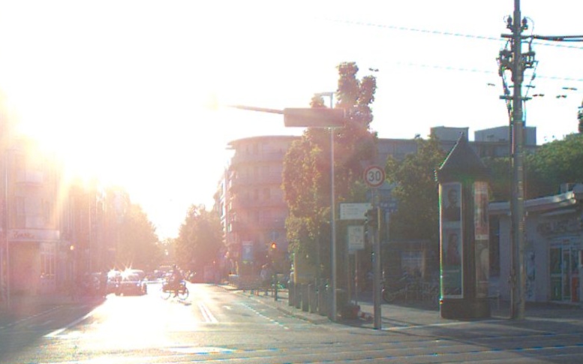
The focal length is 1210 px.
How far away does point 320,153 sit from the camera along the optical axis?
4259cm

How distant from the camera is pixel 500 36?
36186 millimetres

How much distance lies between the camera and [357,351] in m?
22.1

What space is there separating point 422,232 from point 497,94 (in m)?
26.7

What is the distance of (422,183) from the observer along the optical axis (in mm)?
61099

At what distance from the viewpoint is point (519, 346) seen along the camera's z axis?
23.0 m

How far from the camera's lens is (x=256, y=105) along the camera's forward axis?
32.4m

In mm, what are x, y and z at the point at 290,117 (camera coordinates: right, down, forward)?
(-33, -1649, 33069)

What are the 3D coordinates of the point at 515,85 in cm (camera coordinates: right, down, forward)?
(639, -260, 3606)

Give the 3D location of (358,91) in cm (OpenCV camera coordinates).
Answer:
(230, -297, 4319)

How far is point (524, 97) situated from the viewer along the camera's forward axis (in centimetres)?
3635

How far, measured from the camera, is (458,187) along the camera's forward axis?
125ft

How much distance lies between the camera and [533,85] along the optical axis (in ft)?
119
